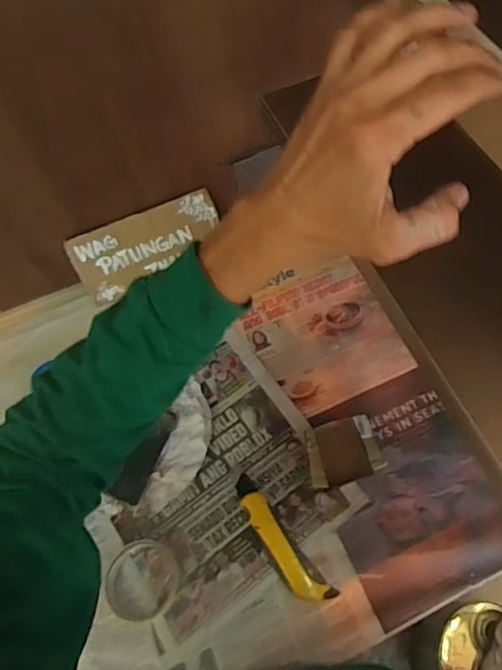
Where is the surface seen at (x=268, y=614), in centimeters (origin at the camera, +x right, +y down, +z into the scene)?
(2.2, 31.6, 65.1)

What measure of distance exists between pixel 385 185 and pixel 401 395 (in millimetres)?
523

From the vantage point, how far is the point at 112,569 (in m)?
0.68

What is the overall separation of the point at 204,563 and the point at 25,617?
1.391ft

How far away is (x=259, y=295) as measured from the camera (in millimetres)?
827

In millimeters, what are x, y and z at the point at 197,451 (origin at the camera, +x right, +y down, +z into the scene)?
(-66, 146, 718)

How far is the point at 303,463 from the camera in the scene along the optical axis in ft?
2.36

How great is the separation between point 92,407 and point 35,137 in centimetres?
50.5

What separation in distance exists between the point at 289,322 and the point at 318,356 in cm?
6.7

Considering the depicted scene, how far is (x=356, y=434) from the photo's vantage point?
2.310 feet

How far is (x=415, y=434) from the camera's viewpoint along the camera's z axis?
28.28 inches

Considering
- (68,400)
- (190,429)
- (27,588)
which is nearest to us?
(27,588)

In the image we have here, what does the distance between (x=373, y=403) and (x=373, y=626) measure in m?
0.26

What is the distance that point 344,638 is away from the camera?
0.63m

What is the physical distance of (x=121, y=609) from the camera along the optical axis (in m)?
0.67

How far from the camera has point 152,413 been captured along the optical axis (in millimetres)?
362

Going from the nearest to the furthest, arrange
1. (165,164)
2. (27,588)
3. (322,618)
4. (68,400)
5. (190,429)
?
(27,588)
(68,400)
(322,618)
(190,429)
(165,164)

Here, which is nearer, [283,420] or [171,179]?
[283,420]

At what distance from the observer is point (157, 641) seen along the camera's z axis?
25.63 inches

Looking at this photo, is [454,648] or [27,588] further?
[454,648]

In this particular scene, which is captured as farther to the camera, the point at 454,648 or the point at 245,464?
the point at 454,648

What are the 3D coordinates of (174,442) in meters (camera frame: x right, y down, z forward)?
(-0.095, 0.134, 0.713)
